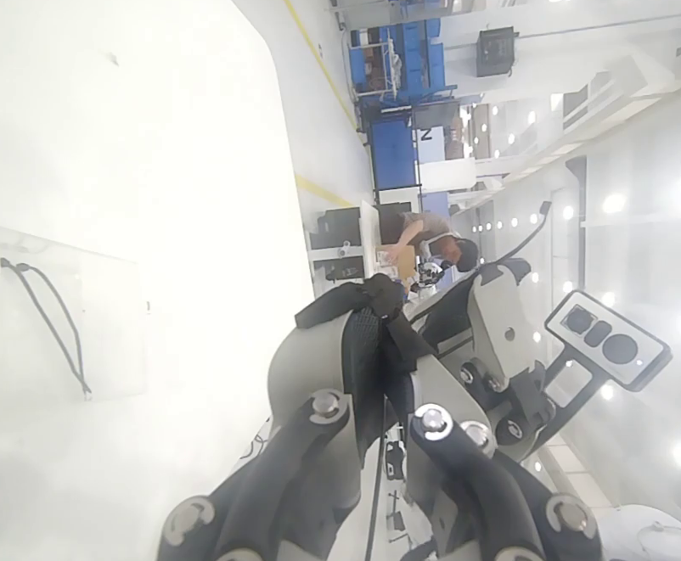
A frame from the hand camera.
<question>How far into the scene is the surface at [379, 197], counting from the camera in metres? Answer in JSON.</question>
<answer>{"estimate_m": 6.70}</answer>
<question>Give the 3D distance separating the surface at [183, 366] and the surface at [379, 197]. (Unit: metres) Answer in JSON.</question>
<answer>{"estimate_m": 6.54}</answer>
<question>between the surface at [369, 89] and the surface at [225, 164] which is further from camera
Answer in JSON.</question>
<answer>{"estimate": "surface at [369, 89]"}</answer>
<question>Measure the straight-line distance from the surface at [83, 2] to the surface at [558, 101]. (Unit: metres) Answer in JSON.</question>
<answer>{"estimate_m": 7.05}</answer>
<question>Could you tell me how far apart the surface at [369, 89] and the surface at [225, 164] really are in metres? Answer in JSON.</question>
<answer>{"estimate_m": 6.12}</answer>
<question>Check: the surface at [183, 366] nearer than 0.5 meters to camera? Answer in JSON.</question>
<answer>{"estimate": true}</answer>
